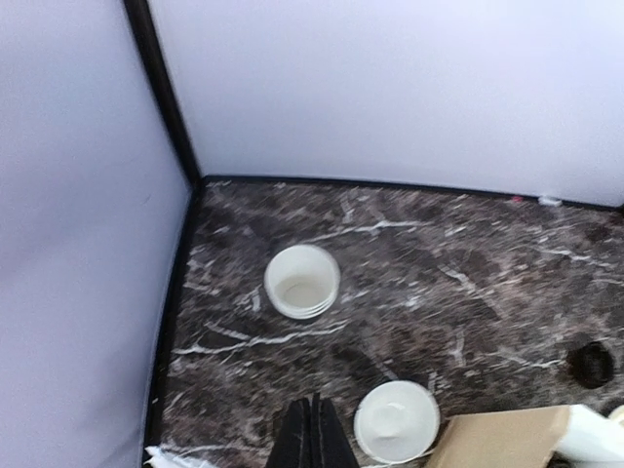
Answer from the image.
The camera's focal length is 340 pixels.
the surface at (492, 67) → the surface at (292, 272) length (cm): 45.3
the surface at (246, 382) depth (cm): 47.7
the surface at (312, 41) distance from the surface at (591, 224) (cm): 79.0
